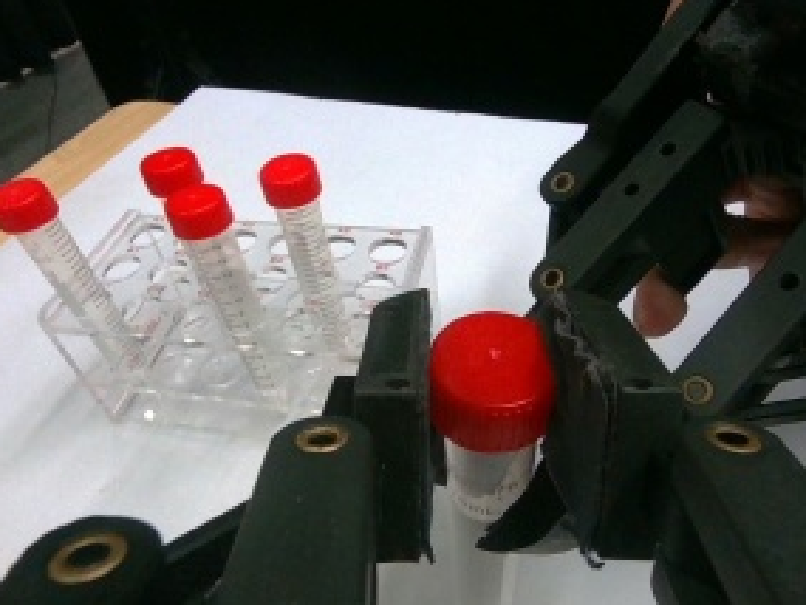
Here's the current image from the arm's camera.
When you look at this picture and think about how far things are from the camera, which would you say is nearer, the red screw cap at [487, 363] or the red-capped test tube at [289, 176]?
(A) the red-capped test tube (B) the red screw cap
B
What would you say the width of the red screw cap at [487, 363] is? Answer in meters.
0.017 meters.
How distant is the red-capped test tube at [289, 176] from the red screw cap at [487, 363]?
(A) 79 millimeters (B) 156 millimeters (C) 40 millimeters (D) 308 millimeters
B
